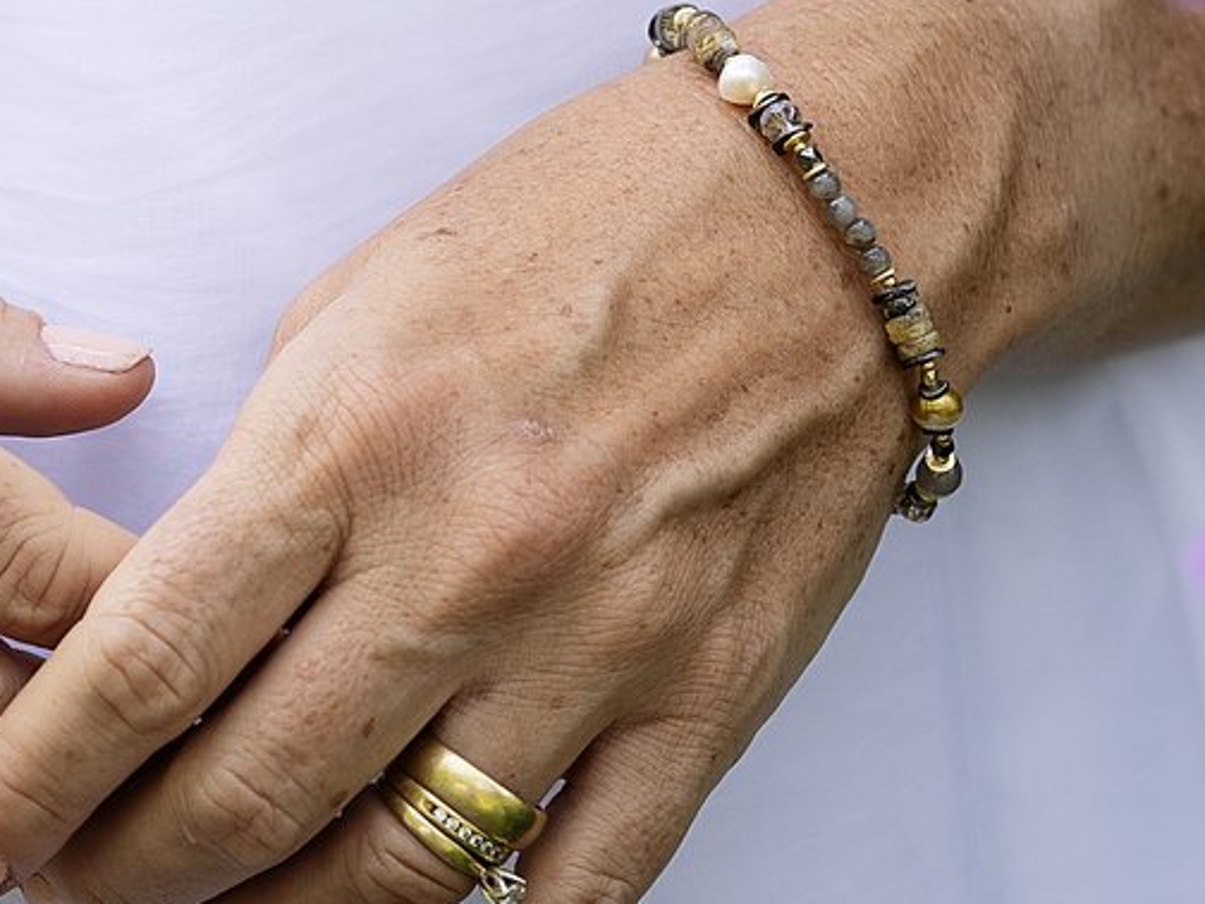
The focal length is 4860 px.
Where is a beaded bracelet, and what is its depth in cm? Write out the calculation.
Location: (840, 218)
Edges: (684, 5), (962, 469)
Size in pixels = sqrt((962 - 684)**2 + (469 - 5)**2) = 541 px
True size ~ 6.7 cm
Distance = focal length * true size / size in pixels = 4860 * 6.7 / 541 = 60.2 cm
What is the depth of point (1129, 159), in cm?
66.3
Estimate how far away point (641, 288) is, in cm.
58.3
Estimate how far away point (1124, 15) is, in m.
0.67
